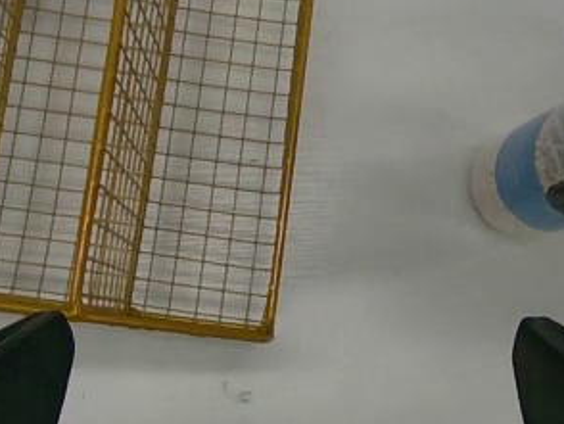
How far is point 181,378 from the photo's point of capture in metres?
0.40

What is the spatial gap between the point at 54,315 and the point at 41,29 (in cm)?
31.7

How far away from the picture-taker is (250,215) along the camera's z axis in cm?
41.7

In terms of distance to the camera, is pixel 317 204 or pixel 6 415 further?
pixel 317 204

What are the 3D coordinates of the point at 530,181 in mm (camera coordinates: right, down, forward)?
(115, -14, 342)

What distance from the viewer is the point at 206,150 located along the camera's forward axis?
0.42 meters

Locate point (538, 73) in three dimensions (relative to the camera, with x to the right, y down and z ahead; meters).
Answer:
(0.152, -0.082, 0.441)

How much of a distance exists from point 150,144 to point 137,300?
8.5 cm

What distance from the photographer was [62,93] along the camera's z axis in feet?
1.38

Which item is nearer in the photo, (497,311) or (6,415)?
(6,415)

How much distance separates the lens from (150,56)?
1.371ft

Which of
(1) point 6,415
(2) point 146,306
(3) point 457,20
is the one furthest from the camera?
(3) point 457,20

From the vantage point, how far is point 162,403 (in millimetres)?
402

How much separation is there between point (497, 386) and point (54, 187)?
26.8 centimetres

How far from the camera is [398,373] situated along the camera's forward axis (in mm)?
410

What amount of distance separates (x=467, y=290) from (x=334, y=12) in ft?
0.58

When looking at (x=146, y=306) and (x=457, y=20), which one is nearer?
(x=146, y=306)

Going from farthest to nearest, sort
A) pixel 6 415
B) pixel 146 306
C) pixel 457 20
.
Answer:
pixel 457 20 → pixel 146 306 → pixel 6 415

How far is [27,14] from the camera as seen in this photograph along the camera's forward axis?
0.42 meters

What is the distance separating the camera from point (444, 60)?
439 millimetres

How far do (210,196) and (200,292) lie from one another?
5.3 cm

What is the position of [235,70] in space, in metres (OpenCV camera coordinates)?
(-0.026, -0.080, 0.430)

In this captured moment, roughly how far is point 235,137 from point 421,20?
130 mm
